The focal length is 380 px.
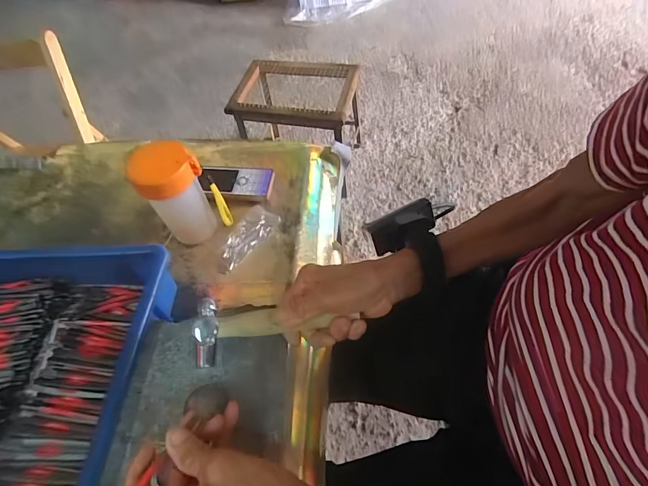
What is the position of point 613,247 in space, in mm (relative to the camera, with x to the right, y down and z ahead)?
(184, 3, 242)

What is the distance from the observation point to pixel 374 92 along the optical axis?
1.53 meters

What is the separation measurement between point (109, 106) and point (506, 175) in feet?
5.47

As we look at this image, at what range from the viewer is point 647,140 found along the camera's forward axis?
0.814ft

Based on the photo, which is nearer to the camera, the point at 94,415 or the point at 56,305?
the point at 94,415

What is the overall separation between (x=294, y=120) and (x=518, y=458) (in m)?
0.93

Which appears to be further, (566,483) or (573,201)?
(573,201)

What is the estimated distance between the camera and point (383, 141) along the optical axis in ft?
4.51

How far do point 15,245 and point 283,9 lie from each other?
187.2cm

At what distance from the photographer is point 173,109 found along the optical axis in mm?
1850

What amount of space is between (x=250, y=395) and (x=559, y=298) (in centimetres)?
27.1

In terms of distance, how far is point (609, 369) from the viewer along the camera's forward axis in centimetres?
24.1

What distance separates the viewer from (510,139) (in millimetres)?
1306

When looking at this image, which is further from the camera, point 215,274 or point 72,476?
point 215,274

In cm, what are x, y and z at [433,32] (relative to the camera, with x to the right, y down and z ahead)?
(49.6, -95.2, 172.9)

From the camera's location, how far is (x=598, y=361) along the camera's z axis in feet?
0.82

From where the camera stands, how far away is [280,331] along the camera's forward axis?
0.34 meters

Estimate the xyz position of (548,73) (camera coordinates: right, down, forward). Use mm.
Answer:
(870, -659, 1482)

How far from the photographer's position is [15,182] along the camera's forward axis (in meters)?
0.62

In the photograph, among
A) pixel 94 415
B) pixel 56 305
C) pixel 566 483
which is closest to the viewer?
pixel 566 483

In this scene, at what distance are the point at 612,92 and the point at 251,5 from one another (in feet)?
5.80

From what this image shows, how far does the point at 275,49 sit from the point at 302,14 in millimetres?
276

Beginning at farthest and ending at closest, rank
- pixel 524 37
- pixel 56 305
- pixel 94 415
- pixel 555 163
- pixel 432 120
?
pixel 524 37
pixel 432 120
pixel 555 163
pixel 56 305
pixel 94 415
